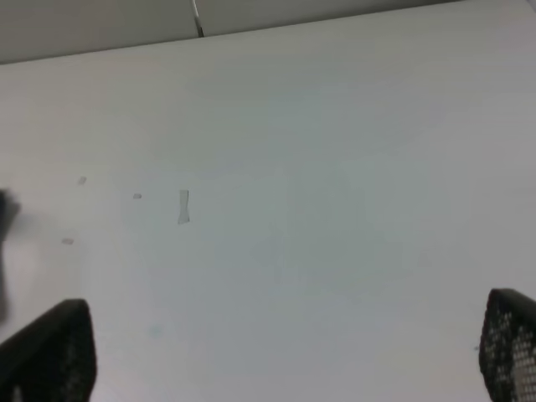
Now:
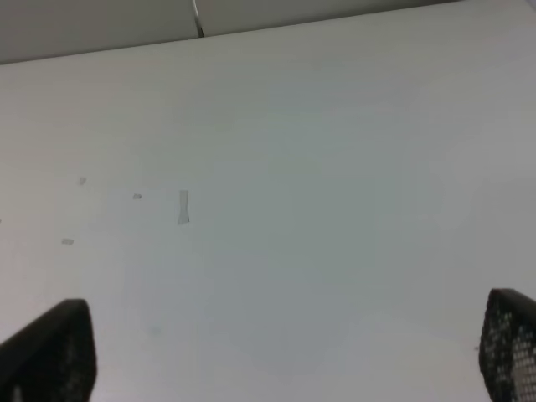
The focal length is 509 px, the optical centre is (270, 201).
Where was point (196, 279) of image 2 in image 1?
[196, 278]
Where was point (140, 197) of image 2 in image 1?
[140, 196]
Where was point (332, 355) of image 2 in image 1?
[333, 355]
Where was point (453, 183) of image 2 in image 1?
[454, 183]
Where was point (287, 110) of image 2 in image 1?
[288, 110]
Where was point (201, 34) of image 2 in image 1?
[201, 34]
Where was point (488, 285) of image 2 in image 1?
[489, 285]
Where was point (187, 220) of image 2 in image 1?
[187, 220]
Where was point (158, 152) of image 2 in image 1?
[158, 151]
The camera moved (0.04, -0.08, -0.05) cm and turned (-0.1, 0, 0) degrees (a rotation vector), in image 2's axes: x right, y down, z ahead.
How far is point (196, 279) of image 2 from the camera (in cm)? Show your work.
Match in image 1: (196, 278)
Lens distortion: small
Corrected for the turn = (196, 278) rotated by (0.1, 0, 0) degrees = (196, 277)
Disparity in y = 277 − 279 = -2 px, too small to triangulate
Depth by eye ≈ 43.2 cm
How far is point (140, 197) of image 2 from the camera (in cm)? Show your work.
Match in image 1: (140, 196)
Lens distortion: small
Corrected for the turn = (140, 196) rotated by (0.1, 0, 0) degrees = (140, 195)
Disparity in y = 195 − 197 = -2 px, too small to triangulate
Depth by eye ≈ 49.4 cm
